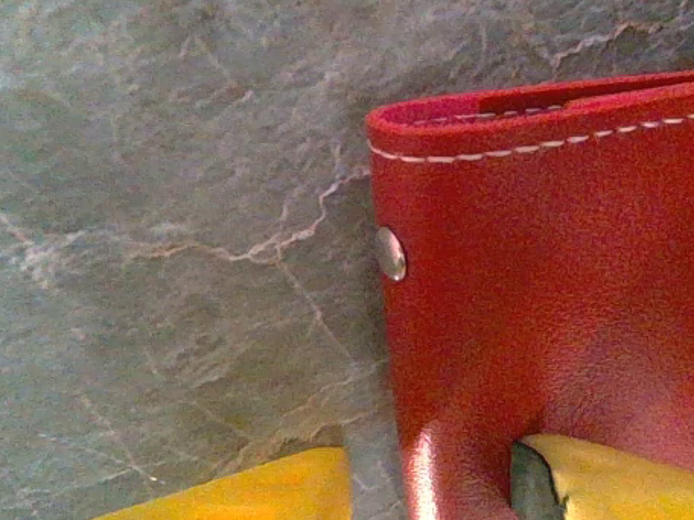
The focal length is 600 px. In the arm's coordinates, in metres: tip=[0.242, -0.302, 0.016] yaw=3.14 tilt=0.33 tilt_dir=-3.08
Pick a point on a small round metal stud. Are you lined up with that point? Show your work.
Small round metal stud: at (390, 253)
Where the gripper would land: (438, 458)
Error right in the picture ≈ -0.007 m
Error up in the picture ≈ 0.040 m
Picture right, in the arm's axes = (cos(yaw), sin(yaw)) = (cos(3.14), sin(3.14)) = (-1.000, 0.002)
Picture up, in the arm's axes = (-sin(yaw), cos(yaw)) = (-0.002, -1.000)
Move = error right * picture right + error up * picture up = -0.007 * (-1.000, 0.002) + 0.040 * (-0.002, -1.000) = (0.007, -0.040) m
New position = tip + move = (0.242, -0.302) + (0.007, -0.040) = (0.249, -0.342) m
Length of the move = sqrt(0.007^2 + (-0.040)^2) = 0.041 m
Lined up (within 0.02 m)? 0.041 >= 0.02, so no
